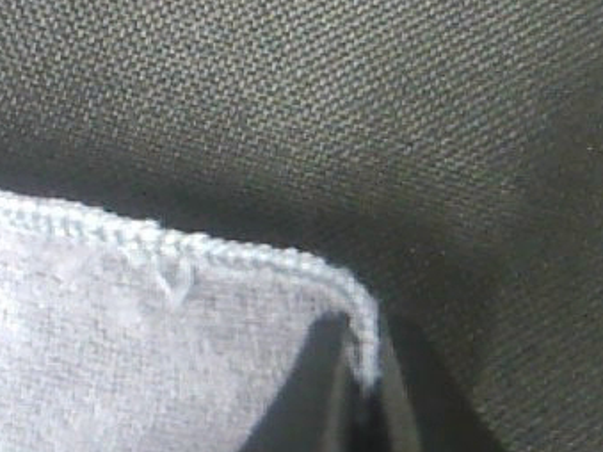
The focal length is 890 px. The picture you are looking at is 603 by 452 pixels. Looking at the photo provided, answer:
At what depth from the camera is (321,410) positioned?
0.09 m

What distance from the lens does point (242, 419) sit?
13.2cm

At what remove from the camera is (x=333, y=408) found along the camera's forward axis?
0.305 ft

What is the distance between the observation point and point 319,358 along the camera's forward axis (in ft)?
0.34

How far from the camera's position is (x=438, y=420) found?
9.0 centimetres
